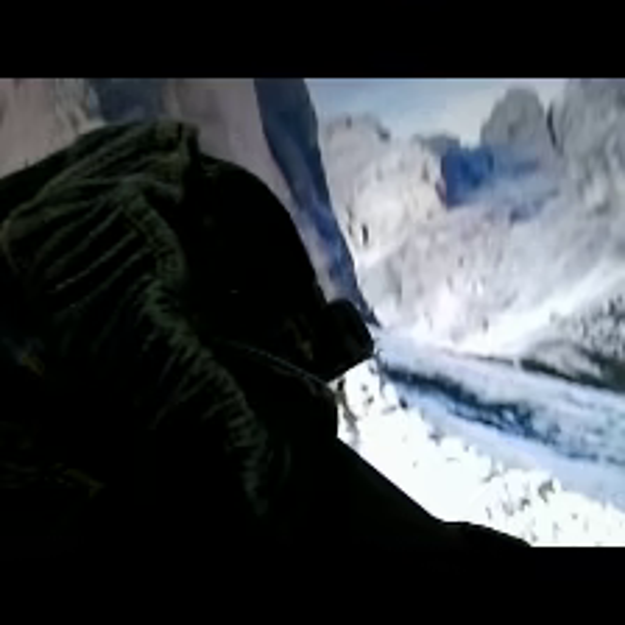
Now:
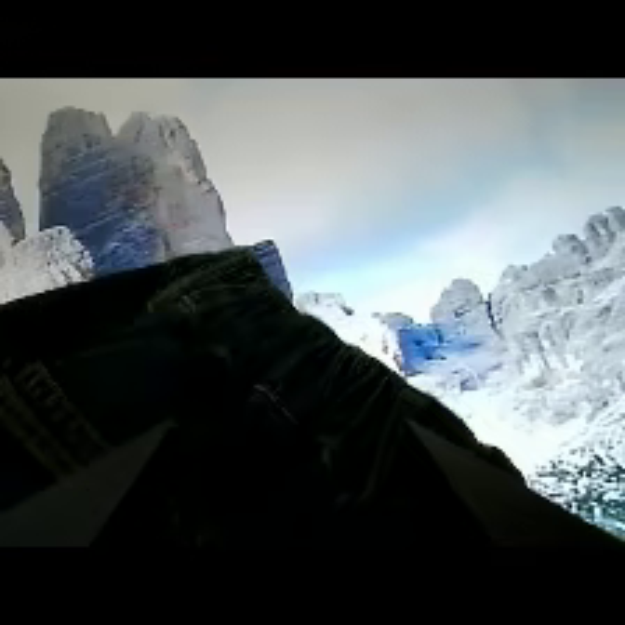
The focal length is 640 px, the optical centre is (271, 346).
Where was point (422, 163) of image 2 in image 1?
out of view
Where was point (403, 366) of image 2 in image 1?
[445, 196]
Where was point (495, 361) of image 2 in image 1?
[552, 185]
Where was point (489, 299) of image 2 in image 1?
[550, 111]
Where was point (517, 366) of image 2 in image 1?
[578, 191]
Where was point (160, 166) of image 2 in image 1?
out of view
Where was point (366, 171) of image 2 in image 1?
out of view
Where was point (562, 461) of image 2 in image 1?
[621, 300]
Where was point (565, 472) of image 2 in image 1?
[623, 314]
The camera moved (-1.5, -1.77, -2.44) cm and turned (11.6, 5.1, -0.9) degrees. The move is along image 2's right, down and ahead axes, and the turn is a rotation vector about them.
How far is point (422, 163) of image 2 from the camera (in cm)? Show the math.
Same point in image 1: out of view, so can't triangulate
Depth by eye ~ 36.4 cm
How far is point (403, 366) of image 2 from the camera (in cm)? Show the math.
Same point in image 1: (445, 196)
Lens distortion: small
Without the rotation = (445, 196) rotated by (-11.6, -5.1, 0.9) degrees = (383, 332)
Disparity in y = 332 - 366 = -34 px
Pixels from centre = 332 - 346 = -14 px
Depth = (focal length * move down - pixels from centre * move ahead) / disparity = (640 * (-1.77) - (-14) * (-2.44)) / (-34) = (-1132.8 - 34.16) / (-34) = -1166.96 / (-34) = 34.3 cm
